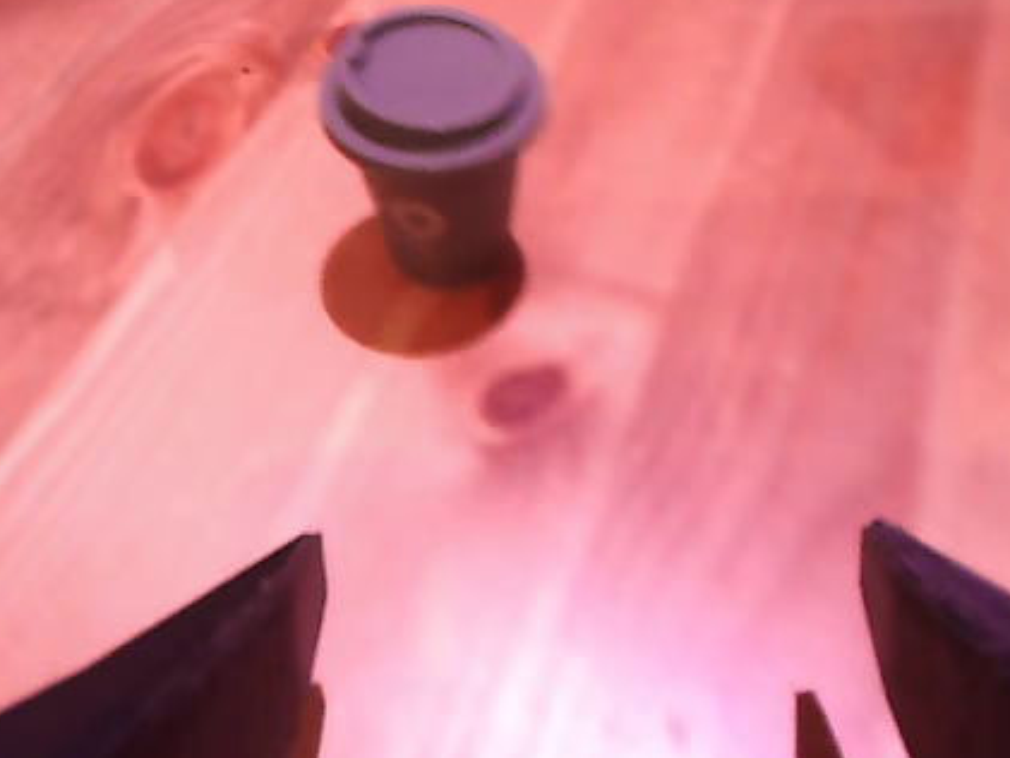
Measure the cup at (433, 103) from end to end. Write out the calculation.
Real size ≈ 4.6 cm
Edge pixels: (388, 16), (510, 250)
Size in the image = √((510 − 388)² + (250 − 16)²) = 264 px
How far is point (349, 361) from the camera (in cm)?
18.6
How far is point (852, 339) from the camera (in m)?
0.190
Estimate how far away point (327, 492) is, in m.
0.170
